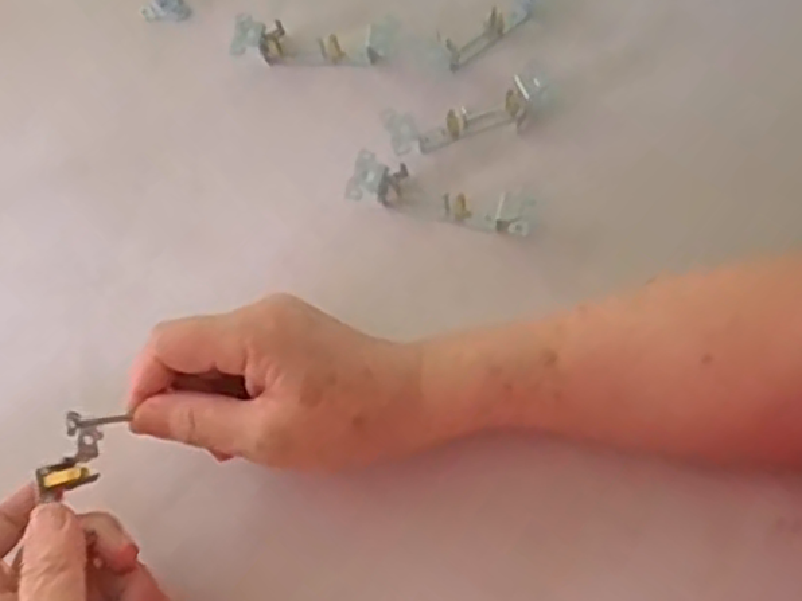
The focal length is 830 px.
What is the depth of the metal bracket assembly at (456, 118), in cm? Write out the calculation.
Opposite edges: (388, 136), (545, 92)
Actual size ≈ 9.8 cm
Apparent size = √((545 - 388)² + (136 - 92)²) = 163 px
Distance from the camera = focal length · actual size / apparent size = 830 · 9.8 / 163 = 49.9 cm
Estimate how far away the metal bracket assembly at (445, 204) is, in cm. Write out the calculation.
Opposite edges: (351, 173), (531, 226)
Actual size ≈ 10.7 cm
Apparent size = √((531 - 351)² + (226 - 173)²) = 188 px
Distance from the camera = focal length · actual size / apparent size = 830 · 10.7 / 188 = 47.2 cm
